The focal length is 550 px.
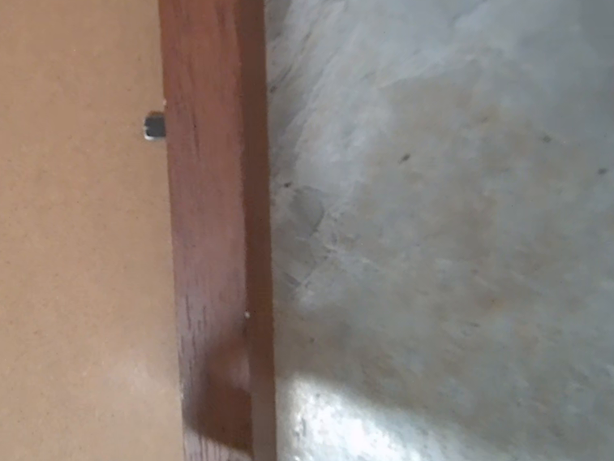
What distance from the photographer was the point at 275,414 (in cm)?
12.3

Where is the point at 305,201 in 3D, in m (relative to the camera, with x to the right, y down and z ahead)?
(-0.002, -0.005, 0.110)

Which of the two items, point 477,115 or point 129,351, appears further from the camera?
point 129,351

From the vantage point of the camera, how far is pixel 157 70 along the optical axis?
0.10 m

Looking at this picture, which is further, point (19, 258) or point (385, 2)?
point (19, 258)

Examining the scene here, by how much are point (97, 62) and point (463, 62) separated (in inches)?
2.69

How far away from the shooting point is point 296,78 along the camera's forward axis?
10.5cm

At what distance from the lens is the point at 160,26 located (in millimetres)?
95

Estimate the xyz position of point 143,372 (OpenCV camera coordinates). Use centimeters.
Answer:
(-3.8, 3.0, 12.1)

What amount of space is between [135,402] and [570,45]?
10.7cm

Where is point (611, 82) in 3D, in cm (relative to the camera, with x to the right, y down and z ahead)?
(4.5, -2.2, 9.5)

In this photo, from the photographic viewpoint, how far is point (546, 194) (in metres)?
0.10

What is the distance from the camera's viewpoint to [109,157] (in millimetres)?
108

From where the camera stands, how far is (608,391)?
107 mm

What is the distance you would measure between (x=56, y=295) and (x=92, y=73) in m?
0.05

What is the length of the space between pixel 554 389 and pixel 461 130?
1.76 inches

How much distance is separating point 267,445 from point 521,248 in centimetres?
6.2

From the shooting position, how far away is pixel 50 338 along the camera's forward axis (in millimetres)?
124

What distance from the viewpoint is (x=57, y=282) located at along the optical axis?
119mm

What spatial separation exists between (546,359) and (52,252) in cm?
10.0
